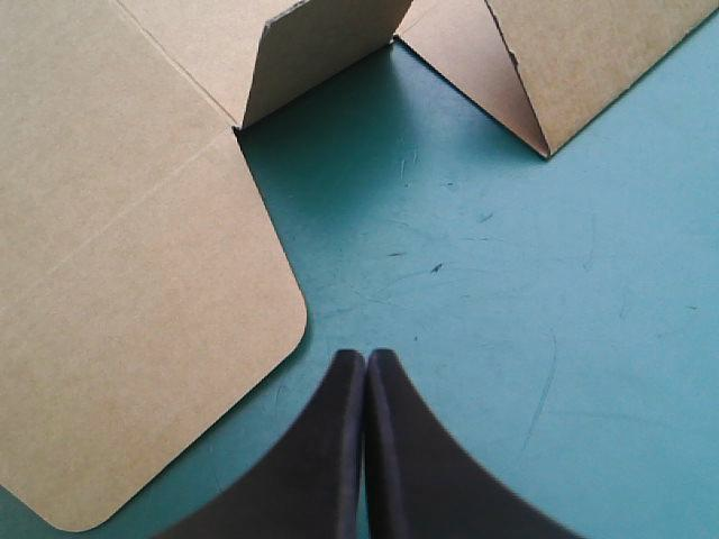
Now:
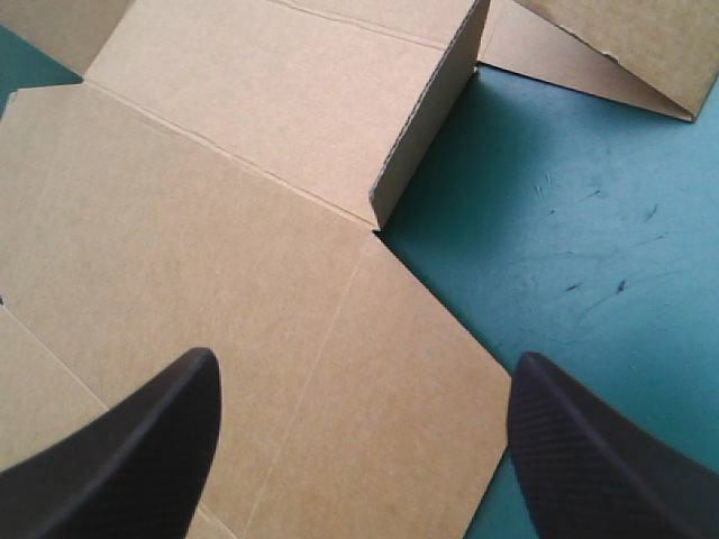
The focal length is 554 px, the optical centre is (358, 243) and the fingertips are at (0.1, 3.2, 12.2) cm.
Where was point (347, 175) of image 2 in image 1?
[230, 70]
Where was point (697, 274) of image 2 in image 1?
[503, 279]
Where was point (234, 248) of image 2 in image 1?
[65, 86]
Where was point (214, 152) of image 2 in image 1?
out of view
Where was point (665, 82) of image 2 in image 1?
[542, 109]
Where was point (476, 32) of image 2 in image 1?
out of view
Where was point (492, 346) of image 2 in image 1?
[301, 278]
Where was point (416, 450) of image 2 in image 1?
[171, 352]
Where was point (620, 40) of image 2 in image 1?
[527, 51]
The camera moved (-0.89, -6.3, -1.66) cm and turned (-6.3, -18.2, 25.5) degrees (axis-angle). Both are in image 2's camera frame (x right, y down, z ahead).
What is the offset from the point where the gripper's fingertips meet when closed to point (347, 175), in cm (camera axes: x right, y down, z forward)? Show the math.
Match in image 1: (230, 70)
Lens distortion: small
Without the rotation = (230, 70) rotated by (6.3, 18.2, -25.5) degrees = (327, 45)
Disparity in y = 45 - 175 = -130 px
Pixels from centre = 45 - 243 = -198 px
Depth = (focal length × move down - pixels from centre × move ahead) / disparity = (554 × (-6.3) - (-198) × (-1.66)) / (-130) = (-3490.2 - 328.68) / (-130) = -3818.88 / (-130) = 29.4 cm
Right of the camera = (x - centre x) × depth / focal length = (347 - 358) × 29.4 / 554 = -0.6 cm
Down from the camera = (y - centre y) × depth / focal length = (175 - 243) × 29.4 / 554 = -3.6 cm
Offset = (right, down, depth) - fingertips = (-0.6, -3.6, 29.4) - (0.1, 3.2, 12.2) = (-0.7, -6.8, 17.2) cm
Between the fingers? no
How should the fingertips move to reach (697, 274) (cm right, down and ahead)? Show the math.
Match in image 1: (503, 279)
Lens distortion: small
Without the rotation = (503, 279) rotated by (6.3, 18.2, -25.5) degrees = (698, 101)
Disparity in y = 101 - 274 = -173 px
Pixels from centre = 101 - 243 = -142 px
Depth = (focal length × move down - pixels from centre × move ahead) / disparity = (554 × (-6.3) - (-142) × (-1.66)) / (-173) = (-3490.2 - 235.72) / (-173) = -3725.92 / (-173) = 21.5 cm
Right of the camera = (x - centre x) × depth / focal length = (697 - 358) × 21.5 / 554 = 13.2 cm
Down from the camera = (y - centre y) × depth / focal length = (274 - 243) × 21.5 / 554 = 1.2 cm
Offset = (right, down, depth) - fingertips = (13.2, 1.2, 21.5) - (0.1, 3.2, 12.2) = (13.1, -2.0, 9.3) cm
Between the fingers? no
